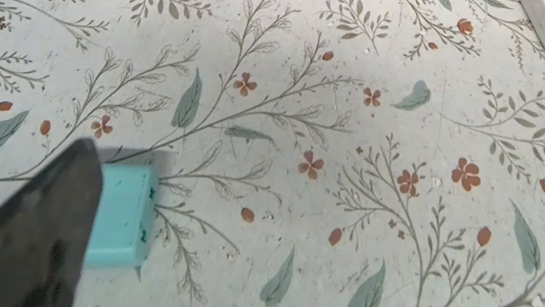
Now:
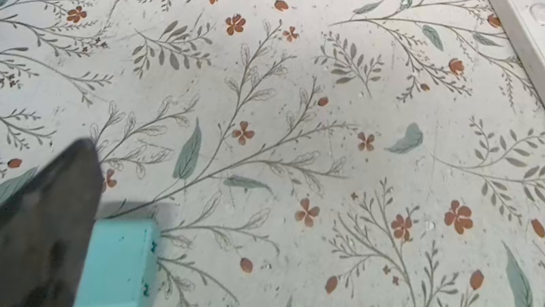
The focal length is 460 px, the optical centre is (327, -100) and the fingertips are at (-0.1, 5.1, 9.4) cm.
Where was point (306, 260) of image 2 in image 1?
[310, 212]
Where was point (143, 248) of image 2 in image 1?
[141, 194]
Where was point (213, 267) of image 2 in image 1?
[213, 215]
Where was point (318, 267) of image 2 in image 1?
[322, 218]
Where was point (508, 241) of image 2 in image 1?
[516, 199]
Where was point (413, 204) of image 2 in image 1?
[419, 160]
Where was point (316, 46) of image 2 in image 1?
[321, 1]
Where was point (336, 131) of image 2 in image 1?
[341, 86]
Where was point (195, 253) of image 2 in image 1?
[195, 201]
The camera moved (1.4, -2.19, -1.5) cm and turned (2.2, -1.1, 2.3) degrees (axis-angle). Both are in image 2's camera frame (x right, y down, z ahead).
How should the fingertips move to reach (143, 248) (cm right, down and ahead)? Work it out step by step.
Match in image 1: (141, 194)
Lens distortion: small, but non-square pixels can throw off triangulation
Depth by eye ≈ 24.8 cm
Right of the camera ≈ -10.0 cm
Down from the camera ≈ 17.5 cm
Offset = (right, down, depth) - fingertips = (-10.0, 17.5, 24.8) - (-0.1, 5.1, 9.4) = (-9.9, 12.4, 15.4) cm
Between the fingers? no
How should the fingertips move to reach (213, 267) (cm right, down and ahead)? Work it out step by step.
Match in image 1: (213, 215)
Lens distortion: small, but non-square pixels can throw off triangulation
Depth by eye ≈ 26.4 cm
Right of the camera ≈ -6.6 cm
Down from the camera ≈ 19.6 cm
Offset = (right, down, depth) - fingertips = (-6.6, 19.6, 26.4) - (-0.1, 5.1, 9.4) = (-6.5, 14.5, 17.0) cm
Between the fingers? no
